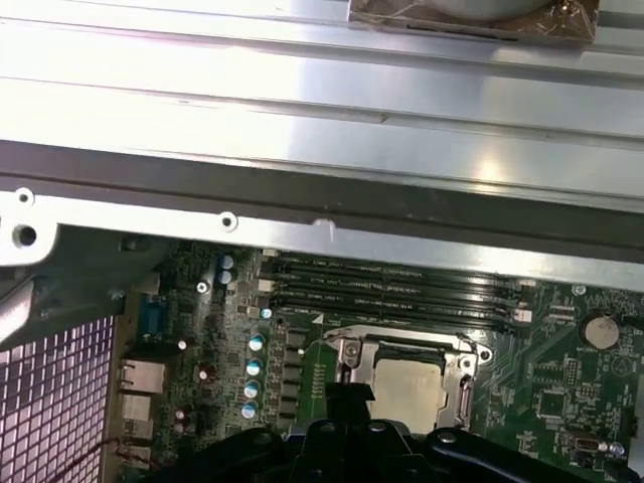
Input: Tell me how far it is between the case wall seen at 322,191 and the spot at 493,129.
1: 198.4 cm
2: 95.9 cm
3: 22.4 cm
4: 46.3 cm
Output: 3
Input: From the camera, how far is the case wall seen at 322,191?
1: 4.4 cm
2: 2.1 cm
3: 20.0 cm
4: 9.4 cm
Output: 4
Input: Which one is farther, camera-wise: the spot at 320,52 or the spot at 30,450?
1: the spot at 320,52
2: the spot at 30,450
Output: 1
